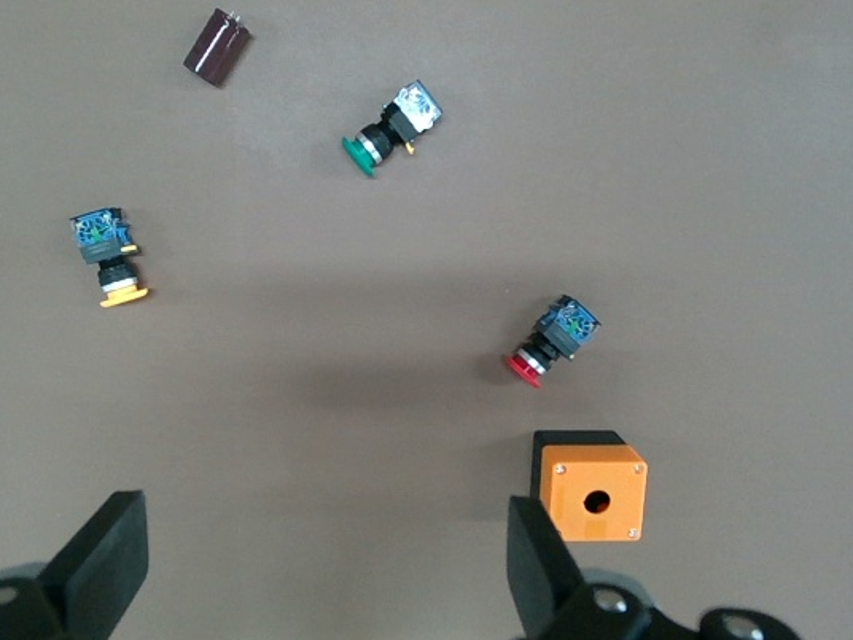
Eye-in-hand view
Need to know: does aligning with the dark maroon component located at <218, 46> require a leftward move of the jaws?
yes

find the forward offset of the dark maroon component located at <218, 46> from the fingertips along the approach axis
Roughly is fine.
0.34 m

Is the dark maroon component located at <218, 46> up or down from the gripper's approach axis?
up

